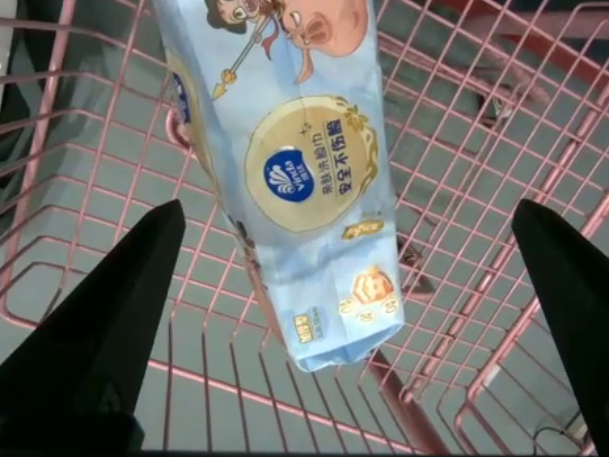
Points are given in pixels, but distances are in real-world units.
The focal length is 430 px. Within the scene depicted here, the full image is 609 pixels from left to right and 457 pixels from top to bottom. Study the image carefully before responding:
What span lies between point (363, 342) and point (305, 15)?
0.16 m

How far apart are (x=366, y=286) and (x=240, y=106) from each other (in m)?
0.10

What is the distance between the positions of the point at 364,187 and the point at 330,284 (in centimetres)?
5.0

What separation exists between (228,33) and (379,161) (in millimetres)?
78

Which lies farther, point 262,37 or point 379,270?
point 379,270

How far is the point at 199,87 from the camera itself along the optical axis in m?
0.16

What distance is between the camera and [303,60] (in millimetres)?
160

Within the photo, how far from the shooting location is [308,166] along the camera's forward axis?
174 millimetres

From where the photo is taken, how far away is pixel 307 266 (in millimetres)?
194

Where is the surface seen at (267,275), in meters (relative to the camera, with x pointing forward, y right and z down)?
(0.192, -0.016, 0.021)

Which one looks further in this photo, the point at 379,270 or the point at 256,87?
the point at 379,270

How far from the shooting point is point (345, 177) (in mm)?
180

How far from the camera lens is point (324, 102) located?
0.546 ft

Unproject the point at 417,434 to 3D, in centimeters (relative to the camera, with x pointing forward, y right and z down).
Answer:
(37.7, 10.1, 18.3)

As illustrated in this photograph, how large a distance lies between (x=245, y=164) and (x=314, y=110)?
0.113ft

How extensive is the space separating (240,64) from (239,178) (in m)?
0.04

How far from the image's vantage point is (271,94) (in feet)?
0.53

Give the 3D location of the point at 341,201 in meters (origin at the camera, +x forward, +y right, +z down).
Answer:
(0.184, 0.016, -0.012)

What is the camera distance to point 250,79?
15.8cm

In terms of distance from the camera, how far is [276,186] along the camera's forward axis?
17.5 centimetres
